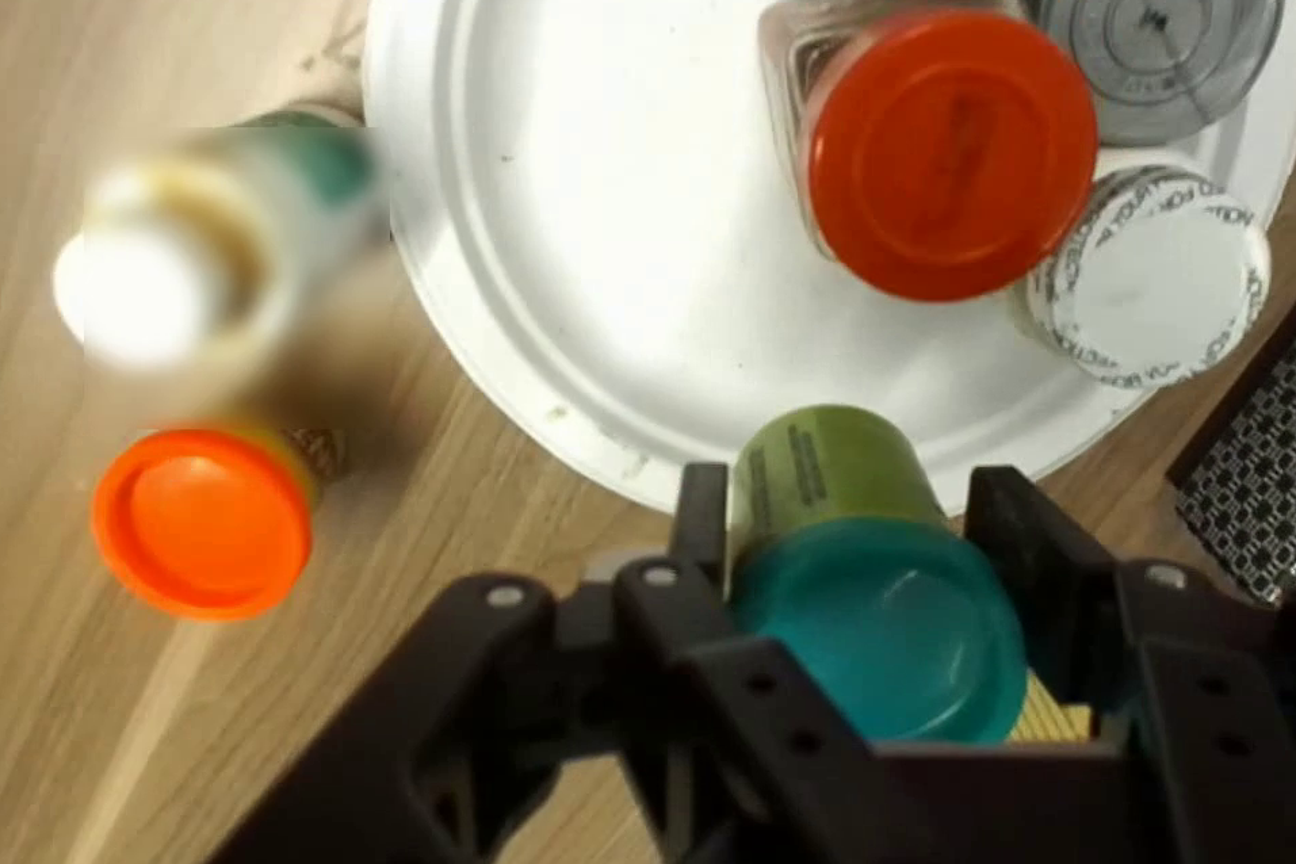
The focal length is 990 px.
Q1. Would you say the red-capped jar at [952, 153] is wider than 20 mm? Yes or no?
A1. Yes.

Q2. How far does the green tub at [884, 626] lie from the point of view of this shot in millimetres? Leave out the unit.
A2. 146

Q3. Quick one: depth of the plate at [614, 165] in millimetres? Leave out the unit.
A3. 256

